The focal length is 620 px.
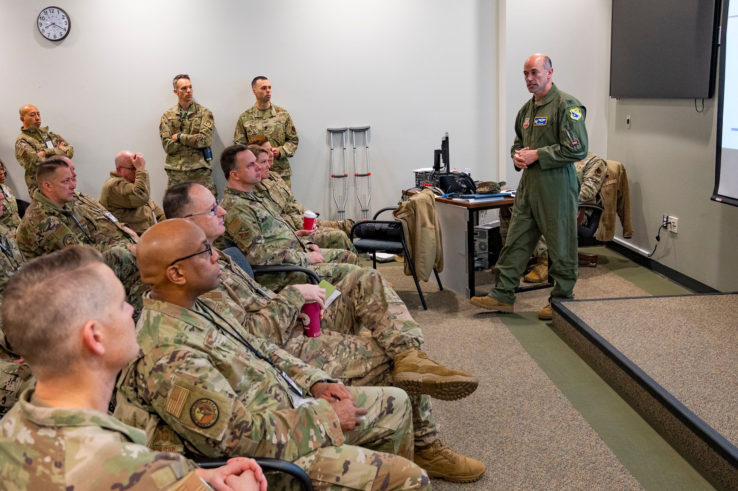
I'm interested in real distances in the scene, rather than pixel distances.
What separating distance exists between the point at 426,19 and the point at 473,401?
188 inches

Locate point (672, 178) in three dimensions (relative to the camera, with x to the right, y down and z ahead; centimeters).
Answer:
(226, -50, 460)

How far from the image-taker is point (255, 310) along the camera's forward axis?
97.7 inches

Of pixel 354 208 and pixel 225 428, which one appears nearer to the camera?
pixel 225 428

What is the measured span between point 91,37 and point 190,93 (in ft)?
3.91

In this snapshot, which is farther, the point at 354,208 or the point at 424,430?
the point at 354,208

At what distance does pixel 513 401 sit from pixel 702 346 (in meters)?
0.98

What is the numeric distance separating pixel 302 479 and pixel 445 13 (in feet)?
19.7

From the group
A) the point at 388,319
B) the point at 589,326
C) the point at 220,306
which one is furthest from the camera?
the point at 589,326

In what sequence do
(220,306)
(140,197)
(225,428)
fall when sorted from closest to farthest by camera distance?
(225,428) → (220,306) → (140,197)

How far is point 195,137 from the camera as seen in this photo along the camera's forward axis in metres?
6.20

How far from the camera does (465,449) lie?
101 inches

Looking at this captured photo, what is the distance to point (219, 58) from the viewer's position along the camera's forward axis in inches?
254

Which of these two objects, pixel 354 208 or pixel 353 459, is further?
pixel 354 208

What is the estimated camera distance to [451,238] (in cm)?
454

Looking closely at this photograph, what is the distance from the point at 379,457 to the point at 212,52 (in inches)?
225

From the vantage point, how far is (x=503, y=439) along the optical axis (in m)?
2.62

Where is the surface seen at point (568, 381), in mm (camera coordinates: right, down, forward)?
(1012, 688, 3126)

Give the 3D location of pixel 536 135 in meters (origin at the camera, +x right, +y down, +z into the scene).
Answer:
(1.08, -0.71, 4.00)

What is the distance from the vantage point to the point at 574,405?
9.41 feet

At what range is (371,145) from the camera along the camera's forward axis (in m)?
6.78

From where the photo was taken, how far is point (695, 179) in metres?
4.30

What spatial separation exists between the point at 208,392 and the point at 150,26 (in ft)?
19.1
